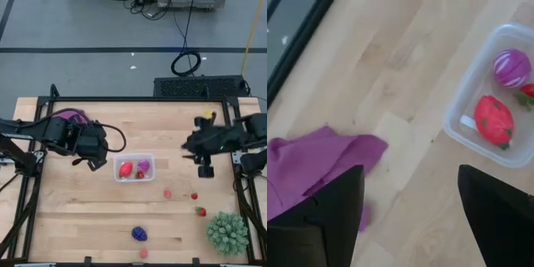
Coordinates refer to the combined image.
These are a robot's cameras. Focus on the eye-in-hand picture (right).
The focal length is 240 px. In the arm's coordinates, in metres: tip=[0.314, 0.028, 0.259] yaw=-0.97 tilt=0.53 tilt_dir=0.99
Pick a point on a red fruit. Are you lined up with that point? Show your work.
Red fruit: pixel (494, 121)
Spot straight below the gripper: (437, 172)
Gap right in the picture ≈ 0.078 m
Gap up in the picture ≈ 0.066 m
Picture right, in the arm's axes = (cos(yaw), sin(yaw)) = (cos(-0.97), sin(-0.97)) = (0.565, -0.825)
Picture up, in the arm's axes = (-sin(yaw), cos(yaw)) = (0.825, 0.565)
Move = gap right × picture right + gap up × picture up = 0.078 × (0.565, -0.825) + 0.066 × (0.825, 0.565) = (0.099, -0.027) m
Target = tip + move = (0.314, 0.028) + (0.099, -0.027) = (0.413, 0.001) m
Distance to move = √(0.099² + (-0.027)²) = 0.103 m
Lined up (within 0.02 m)? 0.103 ≥ 0.02, so no
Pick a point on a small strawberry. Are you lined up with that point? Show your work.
Small strawberry: pixel (530, 92)
Spot straight below the gripper: (437, 172)
Gap right in the picture ≈ 0.131 m
Gap up in the picture ≈ 0.106 m
Picture right, in the arm's axes = (cos(yaw), sin(yaw)) = (cos(-0.97), sin(-0.97)) = (0.565, -0.825)
Picture up, in the arm's axes = (-sin(yaw), cos(yaw)) = (0.825, 0.565)
Move = gap right × picture right + gap up × picture up = 0.131 × (0.565, -0.825) + 0.106 × (0.825, 0.565) = (0.161, -0.048) m
Target = tip + move = (0.314, 0.028) + (0.161, -0.048) = (0.475, -0.020) m
Distance to move = √(0.161² + (-0.048)²) = 0.168 m
Lined up (within 0.02 m)? 0.168 ≥ 0.02, so no
